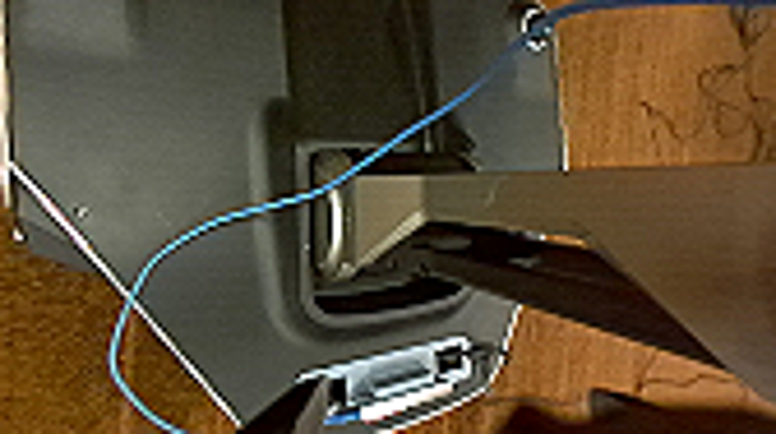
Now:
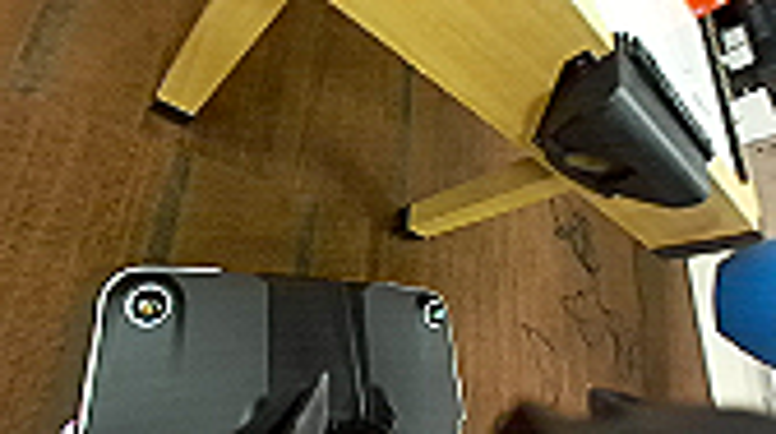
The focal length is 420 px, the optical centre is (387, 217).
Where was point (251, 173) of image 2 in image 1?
out of view
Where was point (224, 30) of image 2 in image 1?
out of view
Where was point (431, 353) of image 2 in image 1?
[529, 81]
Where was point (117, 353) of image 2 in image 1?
[36, 2]
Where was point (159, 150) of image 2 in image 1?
out of view
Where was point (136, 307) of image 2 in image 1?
out of view
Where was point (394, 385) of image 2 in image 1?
[474, 117]
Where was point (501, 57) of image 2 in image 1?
out of view
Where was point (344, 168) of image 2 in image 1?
out of view
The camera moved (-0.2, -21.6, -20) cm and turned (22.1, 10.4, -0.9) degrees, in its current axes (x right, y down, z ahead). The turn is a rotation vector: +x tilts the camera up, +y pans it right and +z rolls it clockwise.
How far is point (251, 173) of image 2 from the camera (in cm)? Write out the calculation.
Match in image 1: out of view, so can't triangulate
Depth ≈ 98.8 cm
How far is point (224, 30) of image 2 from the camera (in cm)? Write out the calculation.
Match in image 1: out of view, so can't triangulate
Depth ≈ 64.9 cm
